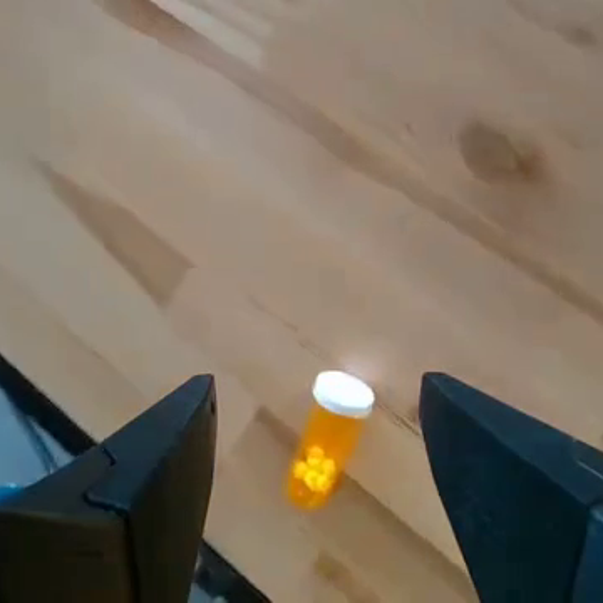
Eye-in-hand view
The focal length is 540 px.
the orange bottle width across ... 26 mm
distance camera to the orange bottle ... 263 mm
